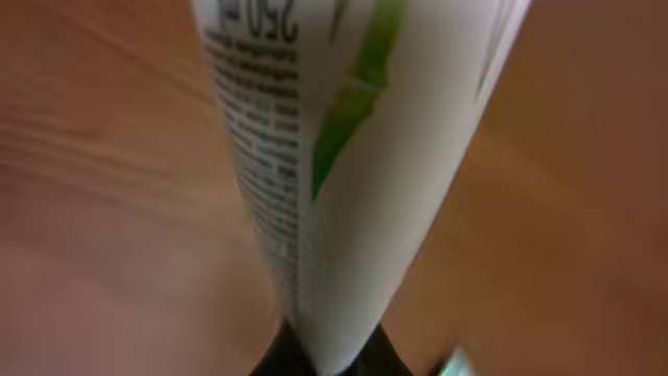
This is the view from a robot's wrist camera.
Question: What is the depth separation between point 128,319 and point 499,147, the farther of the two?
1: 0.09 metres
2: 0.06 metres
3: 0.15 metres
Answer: 3

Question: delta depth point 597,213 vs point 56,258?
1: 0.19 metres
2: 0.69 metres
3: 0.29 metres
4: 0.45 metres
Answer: 1

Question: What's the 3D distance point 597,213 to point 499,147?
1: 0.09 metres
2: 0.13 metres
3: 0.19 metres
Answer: 3

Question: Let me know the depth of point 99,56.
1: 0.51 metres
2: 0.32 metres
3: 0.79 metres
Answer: 2

